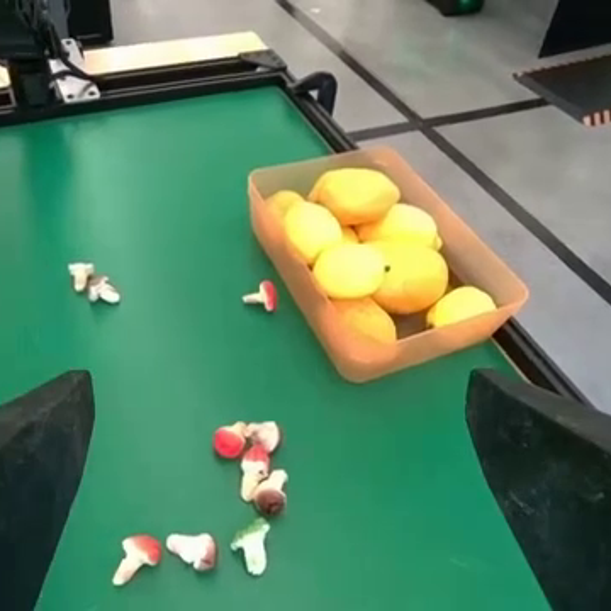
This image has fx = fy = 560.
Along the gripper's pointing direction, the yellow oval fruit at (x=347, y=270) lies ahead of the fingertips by 36.8 centimeters.
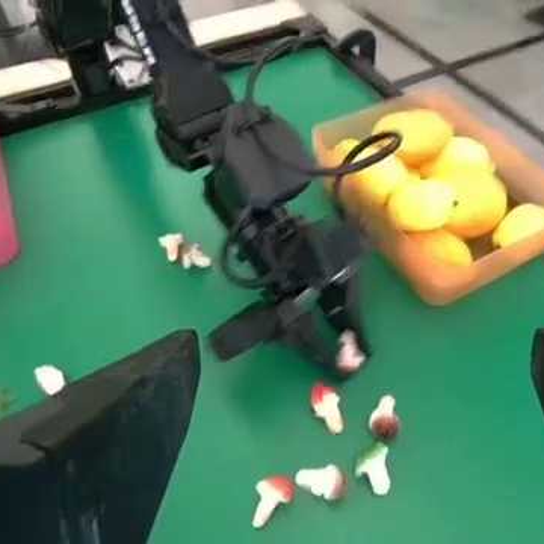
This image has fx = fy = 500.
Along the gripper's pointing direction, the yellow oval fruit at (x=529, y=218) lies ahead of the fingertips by 39.5 centimeters.
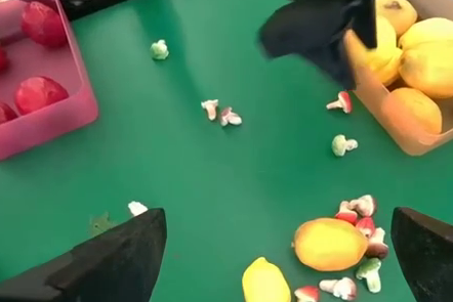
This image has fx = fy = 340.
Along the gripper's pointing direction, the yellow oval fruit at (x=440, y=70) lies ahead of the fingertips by 33.8 centimeters.
